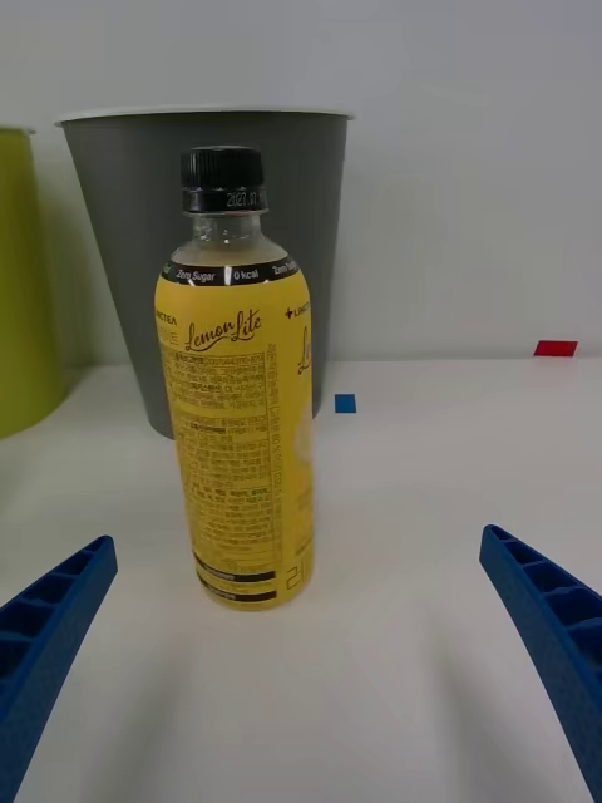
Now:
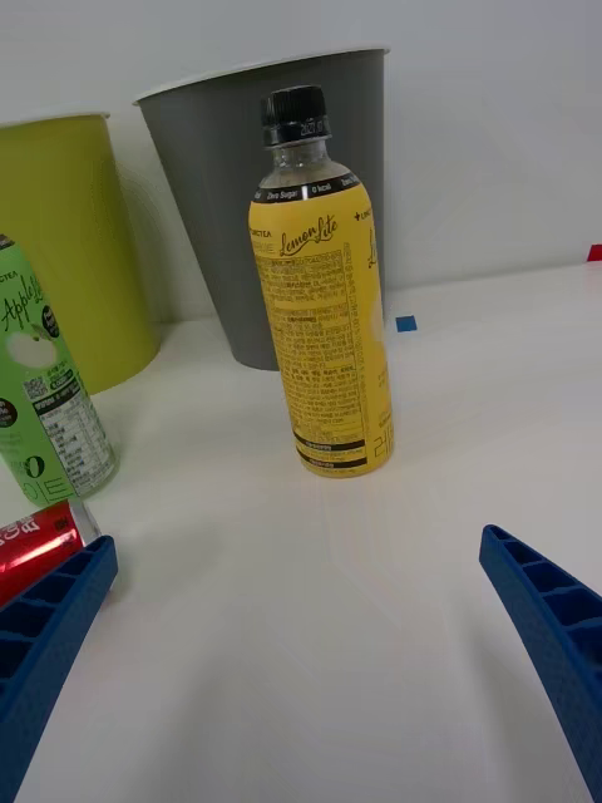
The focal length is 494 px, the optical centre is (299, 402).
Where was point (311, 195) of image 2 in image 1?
[232, 281]
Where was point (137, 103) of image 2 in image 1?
[60, 124]
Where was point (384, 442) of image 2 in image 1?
[300, 571]
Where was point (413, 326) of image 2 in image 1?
[352, 408]
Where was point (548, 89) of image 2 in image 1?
[510, 183]
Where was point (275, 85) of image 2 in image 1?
[219, 134]
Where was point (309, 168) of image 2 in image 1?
[235, 247]
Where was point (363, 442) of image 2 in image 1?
[273, 574]
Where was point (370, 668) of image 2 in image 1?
out of view
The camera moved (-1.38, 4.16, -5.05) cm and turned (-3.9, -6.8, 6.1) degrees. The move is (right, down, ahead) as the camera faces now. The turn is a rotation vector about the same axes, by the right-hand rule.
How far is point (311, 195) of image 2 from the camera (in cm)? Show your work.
Match in image 1: (232, 281)
Lens distortion: small
Without the rotation = (232, 281) rotated by (3.9, 6.8, -6.1) degrees = (276, 251)
Shift in y = 251 - 195 = 56 px
Pixels from centre = 251 - 402 = -151 px
Depth = (focal length · move down - pixels from centre · move ahead) / shift = (494 · 4.16 - (-151) · (-5.05)) / 56 = (2055.04 - 762.55) / 56 = 1292.49 / 56 = 23.1 cm
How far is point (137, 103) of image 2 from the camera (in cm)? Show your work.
Match in image 1: (60, 124)
Lens distortion: small
Without the rotation = (60, 124) rotated by (3.9, 6.8, -6.1) degrees = (92, 118)
Shift in x = 92 - 137 = -45 px
Pixels from centre = 92 - 299 = -207 px
Depth = (focal length · move right - pixels from centre · move ahead) / shift = (494 · (-1.38) - (-207) · (-5.05)) / (-45) = (-681.72 - 1045.35) / (-45) = -1727.07 / (-45) = 38.4 cm
